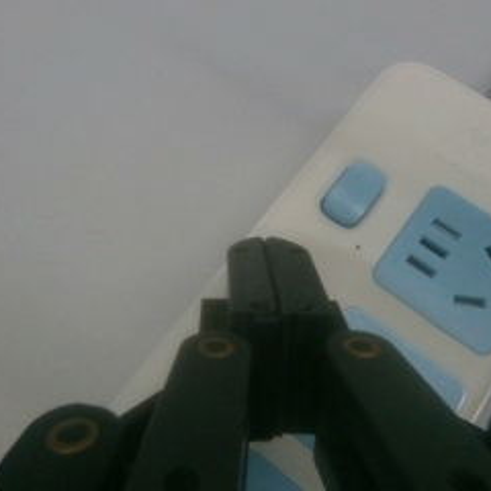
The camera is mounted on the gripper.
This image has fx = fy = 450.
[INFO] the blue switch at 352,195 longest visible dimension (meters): 0.019
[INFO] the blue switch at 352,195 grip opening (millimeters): 12
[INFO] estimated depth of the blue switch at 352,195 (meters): 0.120
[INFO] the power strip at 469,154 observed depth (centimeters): 12.4
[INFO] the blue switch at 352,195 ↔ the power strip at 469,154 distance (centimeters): 3.7
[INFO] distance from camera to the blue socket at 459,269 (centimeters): 11.4
